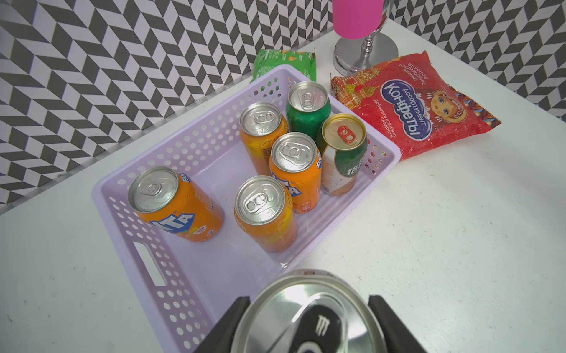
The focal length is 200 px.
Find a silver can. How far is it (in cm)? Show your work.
Position in the image: (309, 314)
Endpoints: (246, 311), (371, 311)
Span in pixels = 371 − 246 = 125 px
Physical span ≈ 4.5 cm
Depth = focal length × physical span / span in pixels = 200 × 4.5 / 125 = 7.2 cm
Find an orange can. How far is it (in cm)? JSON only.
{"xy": [168, 200], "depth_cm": 21.6}
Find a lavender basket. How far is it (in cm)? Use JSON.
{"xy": [189, 278], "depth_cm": 28.7}
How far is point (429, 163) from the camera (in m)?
0.360
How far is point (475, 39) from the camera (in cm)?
47.8
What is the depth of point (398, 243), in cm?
30.5
